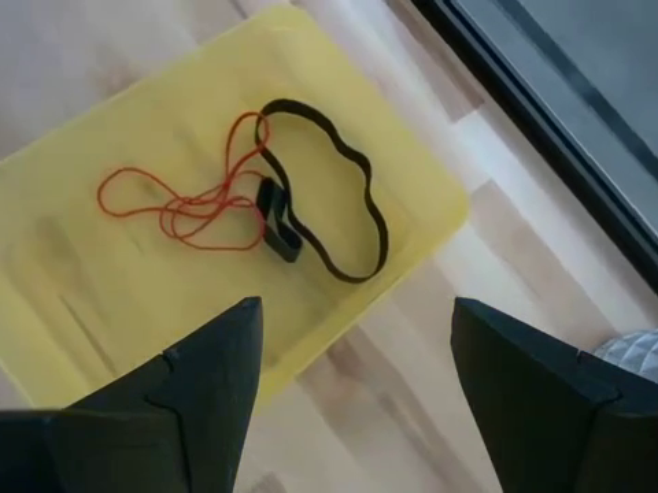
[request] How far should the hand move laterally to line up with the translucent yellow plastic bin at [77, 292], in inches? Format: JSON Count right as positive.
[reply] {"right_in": -6.6}
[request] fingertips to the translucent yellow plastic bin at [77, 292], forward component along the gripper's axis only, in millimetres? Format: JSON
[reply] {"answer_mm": 158}
